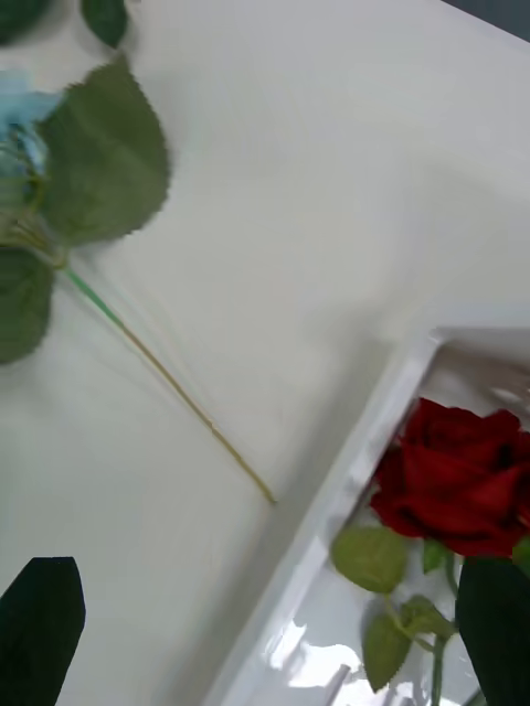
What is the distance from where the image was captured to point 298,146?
0.28 metres

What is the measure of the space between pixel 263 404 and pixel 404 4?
27.4 cm

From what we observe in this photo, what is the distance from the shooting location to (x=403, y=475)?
9.05 inches

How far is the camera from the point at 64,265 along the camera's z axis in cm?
27.9

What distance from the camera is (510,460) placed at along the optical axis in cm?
21.0

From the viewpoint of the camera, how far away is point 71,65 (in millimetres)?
276

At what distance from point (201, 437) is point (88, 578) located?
0.12m

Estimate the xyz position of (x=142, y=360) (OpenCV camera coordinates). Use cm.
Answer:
(-7.6, 0.4, 28.2)

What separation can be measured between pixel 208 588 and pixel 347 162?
11.61 inches

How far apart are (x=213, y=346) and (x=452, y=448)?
152 mm

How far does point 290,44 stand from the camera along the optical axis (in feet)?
0.91

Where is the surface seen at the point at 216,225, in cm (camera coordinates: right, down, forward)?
(-2.7, -8.3, 28.0)

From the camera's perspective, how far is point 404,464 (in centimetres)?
22.8

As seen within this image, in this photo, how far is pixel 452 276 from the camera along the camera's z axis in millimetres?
282

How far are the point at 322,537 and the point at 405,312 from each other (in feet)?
0.49

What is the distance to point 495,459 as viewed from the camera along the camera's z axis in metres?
0.21

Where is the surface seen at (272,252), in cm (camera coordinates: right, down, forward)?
(0.8, -6.6, 28.1)

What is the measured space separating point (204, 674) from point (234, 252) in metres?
0.28
